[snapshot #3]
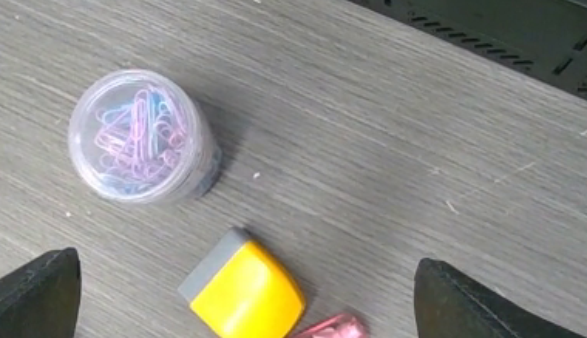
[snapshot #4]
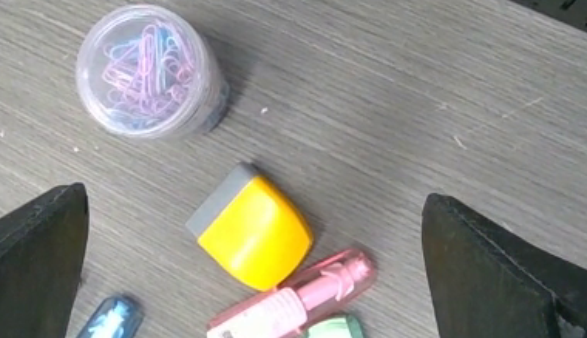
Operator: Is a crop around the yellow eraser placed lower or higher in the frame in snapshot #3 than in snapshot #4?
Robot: Lower.
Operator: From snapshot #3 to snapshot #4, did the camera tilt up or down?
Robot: Down.
